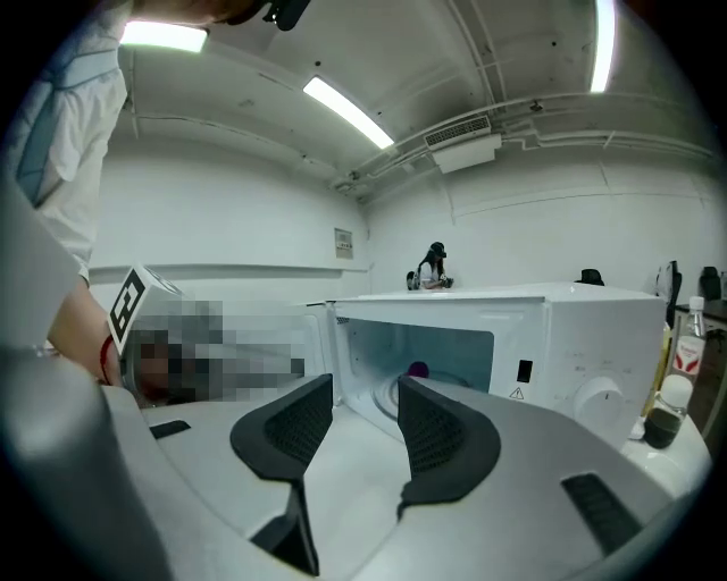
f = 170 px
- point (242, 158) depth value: 1641 millimetres
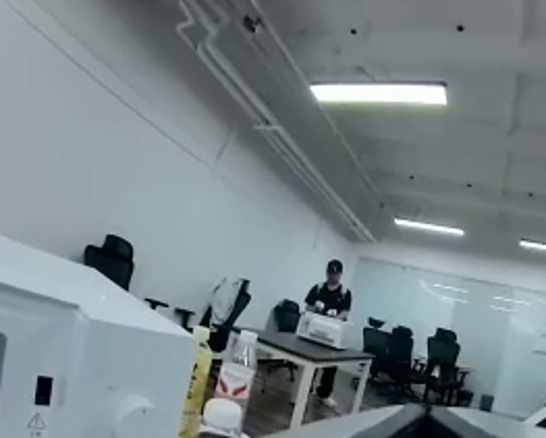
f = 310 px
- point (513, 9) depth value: 1724 millimetres
